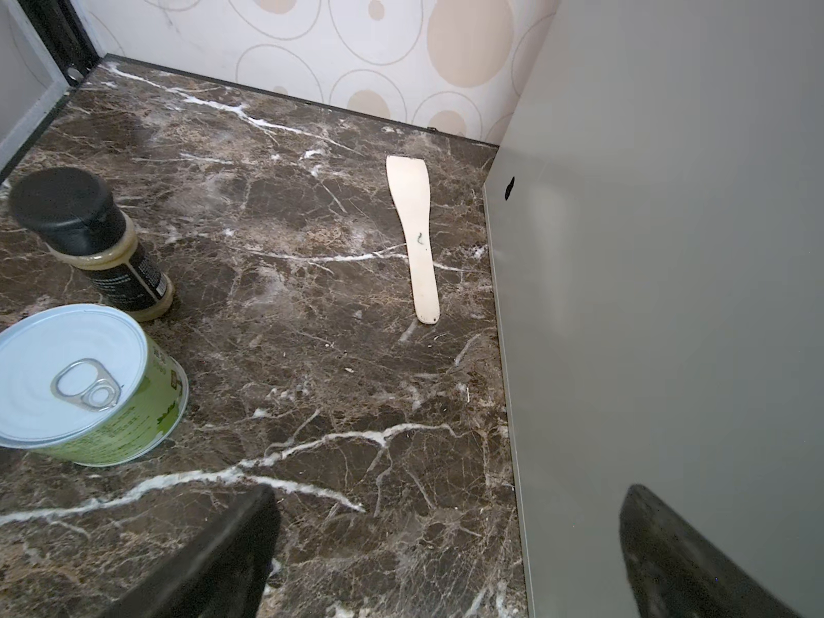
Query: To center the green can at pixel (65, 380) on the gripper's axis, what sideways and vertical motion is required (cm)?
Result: left 20 centimeters; down 3 centimeters
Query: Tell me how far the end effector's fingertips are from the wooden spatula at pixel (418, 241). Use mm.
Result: 300 millimeters
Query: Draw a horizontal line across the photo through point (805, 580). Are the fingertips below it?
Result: no
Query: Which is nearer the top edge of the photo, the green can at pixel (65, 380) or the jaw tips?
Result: the green can at pixel (65, 380)
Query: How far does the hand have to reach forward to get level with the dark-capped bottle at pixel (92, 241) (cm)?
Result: 13 centimeters
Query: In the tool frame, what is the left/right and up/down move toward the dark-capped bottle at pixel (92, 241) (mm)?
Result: left 196 millimeters; up 33 millimeters
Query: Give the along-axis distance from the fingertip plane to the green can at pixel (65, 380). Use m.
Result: 0.09 meters
